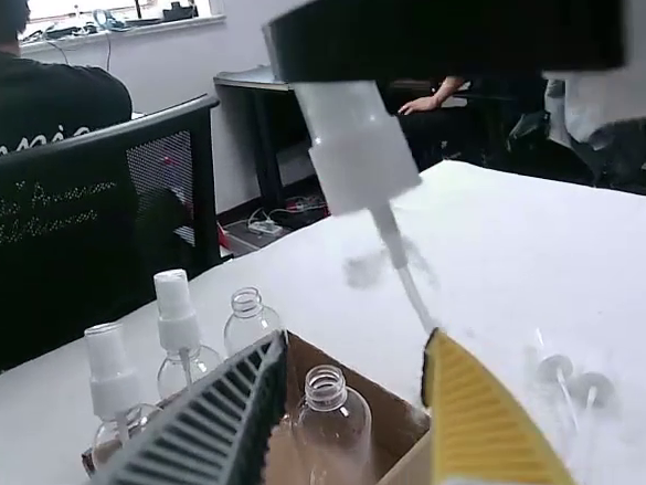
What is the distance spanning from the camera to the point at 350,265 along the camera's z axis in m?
0.570

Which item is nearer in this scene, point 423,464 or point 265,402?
point 265,402

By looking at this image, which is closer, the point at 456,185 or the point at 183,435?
the point at 183,435

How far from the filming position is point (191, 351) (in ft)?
0.939

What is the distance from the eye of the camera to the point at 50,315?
0.624 metres

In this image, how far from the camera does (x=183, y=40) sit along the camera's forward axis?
7.798 feet

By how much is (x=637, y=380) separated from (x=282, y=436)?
258 mm

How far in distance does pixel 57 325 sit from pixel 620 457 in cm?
61.4

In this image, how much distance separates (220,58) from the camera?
2.503 m

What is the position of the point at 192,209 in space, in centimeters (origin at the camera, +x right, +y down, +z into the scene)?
(-19.1, -4.9, 73.2)

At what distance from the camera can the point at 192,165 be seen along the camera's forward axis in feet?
2.221

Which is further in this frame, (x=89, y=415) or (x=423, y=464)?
(x=89, y=415)

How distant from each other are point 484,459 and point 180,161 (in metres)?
0.627

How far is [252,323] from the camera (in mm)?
309

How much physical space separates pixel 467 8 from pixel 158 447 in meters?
0.084

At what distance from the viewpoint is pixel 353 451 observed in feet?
0.801

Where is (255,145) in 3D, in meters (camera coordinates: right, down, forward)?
(-0.365, -0.527, 2.698)
